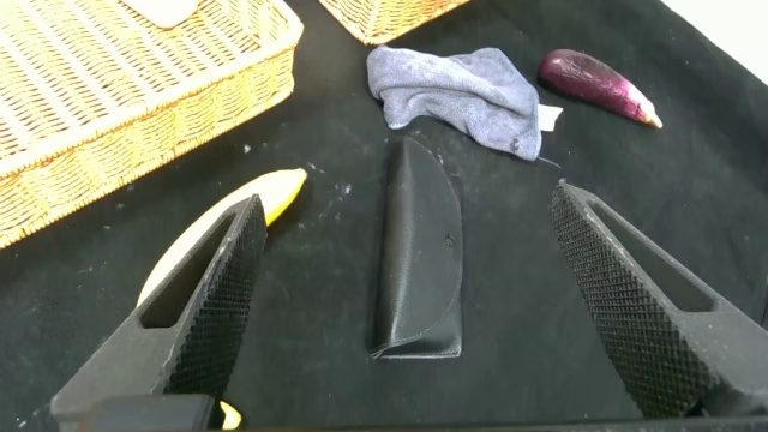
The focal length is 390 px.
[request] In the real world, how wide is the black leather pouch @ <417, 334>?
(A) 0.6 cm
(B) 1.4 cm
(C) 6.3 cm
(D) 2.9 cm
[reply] C
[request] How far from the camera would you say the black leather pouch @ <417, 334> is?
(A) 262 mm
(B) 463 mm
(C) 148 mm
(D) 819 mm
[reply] A
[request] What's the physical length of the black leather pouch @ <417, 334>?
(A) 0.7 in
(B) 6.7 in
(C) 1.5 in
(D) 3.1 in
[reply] B
